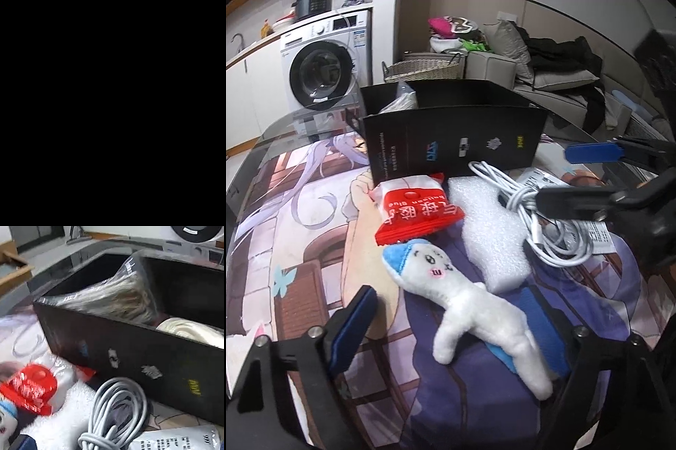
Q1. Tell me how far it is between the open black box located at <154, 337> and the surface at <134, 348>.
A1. ~21 millimeters

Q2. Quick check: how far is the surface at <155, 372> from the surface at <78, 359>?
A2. Approximately 76 millimeters.

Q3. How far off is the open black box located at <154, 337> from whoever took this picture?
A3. 136 millimeters from the camera.

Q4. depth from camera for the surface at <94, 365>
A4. Depth: 192 millimeters.

